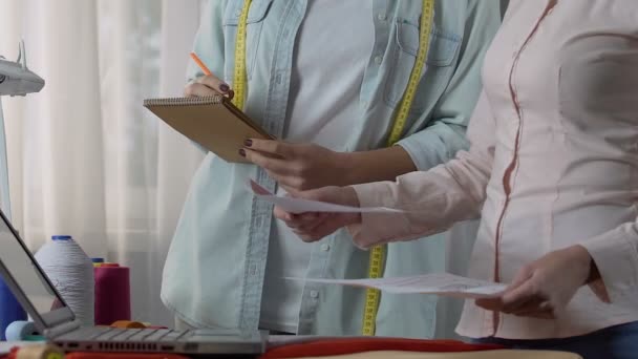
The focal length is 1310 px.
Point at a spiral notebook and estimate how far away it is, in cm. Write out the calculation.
Location: (209, 123)
Opposite edges: (144, 100), (272, 139)
Apparent size = sqrt((272 - 144)**2 + (139 - 100)**2) = 134 px
True size ~ 20.7 cm
Distance from the camera = focal length * true size / apparent size = 1310 * 20.7 / 134 = 202.4 cm
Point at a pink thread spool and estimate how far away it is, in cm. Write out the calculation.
Location: (112, 294)
Opposite edges: (111, 323), (112, 264)
Apparent size = sqrt((112 - 111)**2 + (323 - 264)**2) = 59 px
True size ~ 10.3 cm
Distance from the camera = focal length * true size / apparent size = 1310 * 10.3 / 59 = 228.7 cm
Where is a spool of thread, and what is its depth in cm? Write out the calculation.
Location: (70, 275)
Opposite edges: (52, 236), (92, 324)
Apparent size = sqrt((92 - 52)**2 + (324 - 236)**2) = 97 px
True size ~ 15.3 cm
Distance from the camera = focal length * true size / apparent size = 1310 * 15.3 / 97 = 206.6 cm
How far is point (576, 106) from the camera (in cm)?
169.4
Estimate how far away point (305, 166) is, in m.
2.035
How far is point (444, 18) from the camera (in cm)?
223.5
